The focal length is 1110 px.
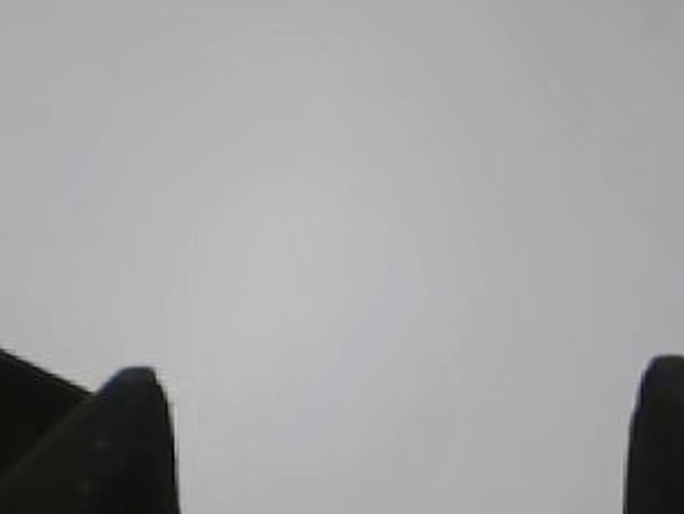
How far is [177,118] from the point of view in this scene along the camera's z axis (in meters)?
0.39

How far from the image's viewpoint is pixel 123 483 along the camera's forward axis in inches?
4.02

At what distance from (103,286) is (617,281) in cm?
16.6

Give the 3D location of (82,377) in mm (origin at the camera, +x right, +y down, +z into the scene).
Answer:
(-80, 37, 353)

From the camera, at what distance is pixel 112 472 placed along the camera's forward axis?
99mm

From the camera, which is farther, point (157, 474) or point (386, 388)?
point (386, 388)

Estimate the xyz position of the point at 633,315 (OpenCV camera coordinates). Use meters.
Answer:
(0.093, 0.019, 0.351)

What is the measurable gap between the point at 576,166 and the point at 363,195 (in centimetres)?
7.3

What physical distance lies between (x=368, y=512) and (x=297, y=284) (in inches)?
3.00

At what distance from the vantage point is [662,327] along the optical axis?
0.35m

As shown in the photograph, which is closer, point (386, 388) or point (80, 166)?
point (386, 388)

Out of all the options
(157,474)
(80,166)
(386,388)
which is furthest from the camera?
(80,166)

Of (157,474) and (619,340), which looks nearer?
(157,474)

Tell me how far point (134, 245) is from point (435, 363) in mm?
106

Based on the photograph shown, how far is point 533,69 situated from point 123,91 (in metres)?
0.14

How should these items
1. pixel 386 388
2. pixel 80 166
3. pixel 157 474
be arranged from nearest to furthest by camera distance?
pixel 157 474 < pixel 386 388 < pixel 80 166

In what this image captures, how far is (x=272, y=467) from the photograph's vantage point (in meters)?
0.34

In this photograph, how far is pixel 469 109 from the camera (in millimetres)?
384

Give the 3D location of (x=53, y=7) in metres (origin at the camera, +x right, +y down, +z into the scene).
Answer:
(-0.103, -0.090, 0.407)

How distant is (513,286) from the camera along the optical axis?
0.36 metres

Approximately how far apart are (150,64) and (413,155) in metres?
0.10

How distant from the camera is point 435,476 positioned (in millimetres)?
335

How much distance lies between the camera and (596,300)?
354 millimetres
